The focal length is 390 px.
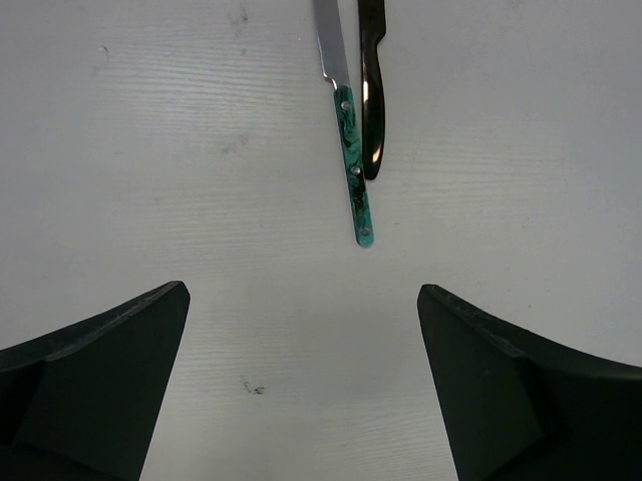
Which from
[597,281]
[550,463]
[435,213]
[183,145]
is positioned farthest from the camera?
[597,281]

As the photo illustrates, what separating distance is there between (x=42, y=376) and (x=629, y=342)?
1.390 ft

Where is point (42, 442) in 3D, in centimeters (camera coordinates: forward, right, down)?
(7.2, -5.1, 3.6)

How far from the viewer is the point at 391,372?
12.46 inches

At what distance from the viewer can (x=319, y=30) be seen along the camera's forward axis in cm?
27.1

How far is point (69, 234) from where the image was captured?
0.273 meters

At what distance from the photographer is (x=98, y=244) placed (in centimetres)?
27.6

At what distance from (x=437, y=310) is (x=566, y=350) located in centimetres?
4.4

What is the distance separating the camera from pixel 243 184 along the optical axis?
0.282 m

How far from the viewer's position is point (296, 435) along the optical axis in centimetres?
31.5

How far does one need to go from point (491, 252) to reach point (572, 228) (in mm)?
72

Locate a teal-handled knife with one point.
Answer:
(352, 170)

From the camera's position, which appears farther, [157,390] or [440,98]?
[440,98]

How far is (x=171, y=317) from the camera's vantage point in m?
0.134

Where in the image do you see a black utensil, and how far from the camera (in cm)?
(372,100), 28.0 cm

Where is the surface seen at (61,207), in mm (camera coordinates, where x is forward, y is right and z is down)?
(270, -177, -27)

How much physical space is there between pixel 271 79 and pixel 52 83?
0.476 feet

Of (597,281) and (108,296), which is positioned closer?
(108,296)

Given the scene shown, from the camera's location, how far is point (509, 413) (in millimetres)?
80
